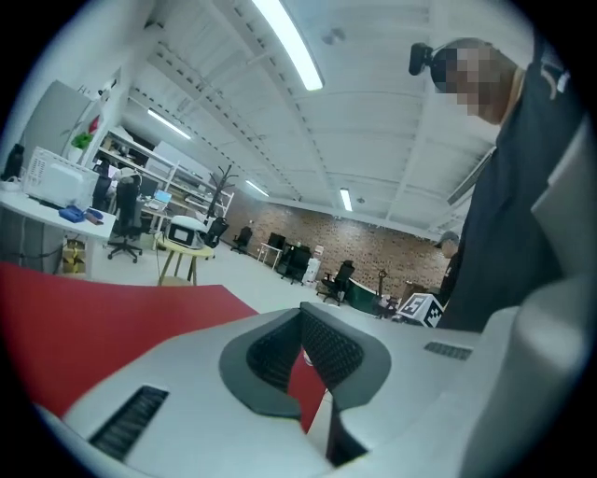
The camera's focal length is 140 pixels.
1. Please compute the straight-line distance between point (303, 222) and point (274, 135). Report lengths in m.
2.99
2. Please compute the straight-line distance between point (190, 226) and point (351, 259). Report lengths in m.
4.04
3. Please compute the straight-line distance between point (233, 313) and point (345, 155). Report lengths in m.
2.85
4. What is the depth value of point (274, 135)? Report lengths in m.
2.37
5. I'd like the distance from the camera to point (303, 222). Report lengths in m.
4.90
